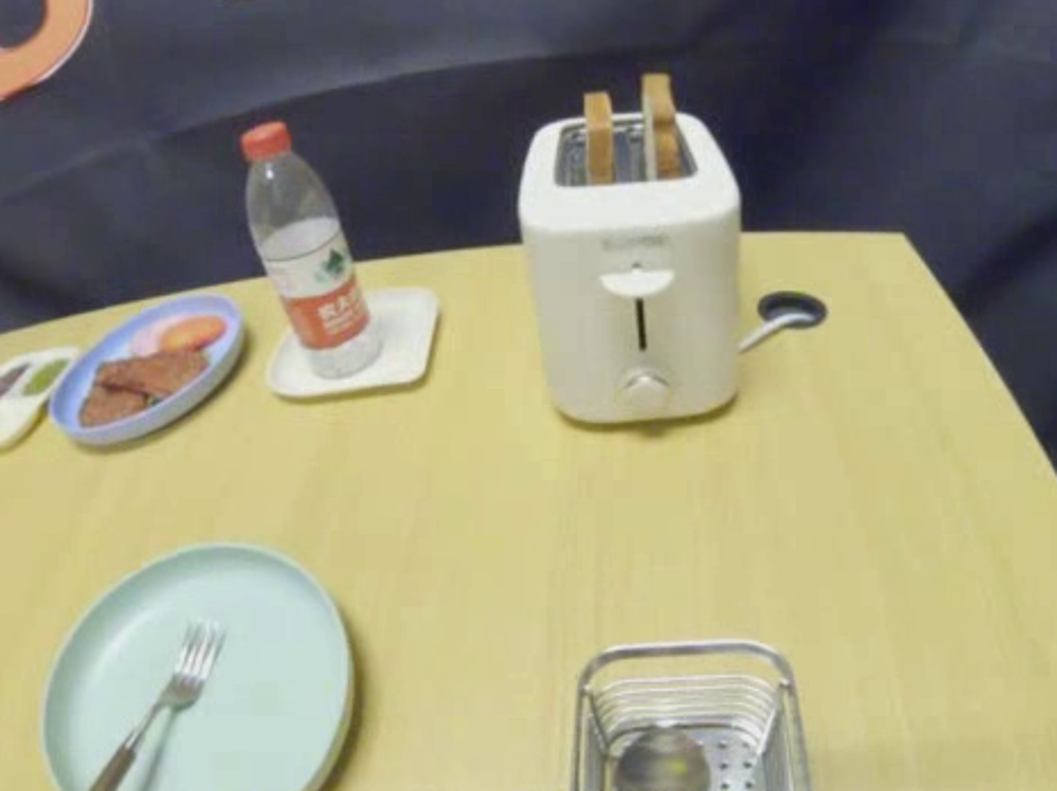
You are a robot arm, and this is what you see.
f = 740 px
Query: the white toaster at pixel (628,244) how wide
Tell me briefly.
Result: About 11.5 centimeters.
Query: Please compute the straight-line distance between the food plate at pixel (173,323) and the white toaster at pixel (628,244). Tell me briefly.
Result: I'd say 50.7 centimeters.
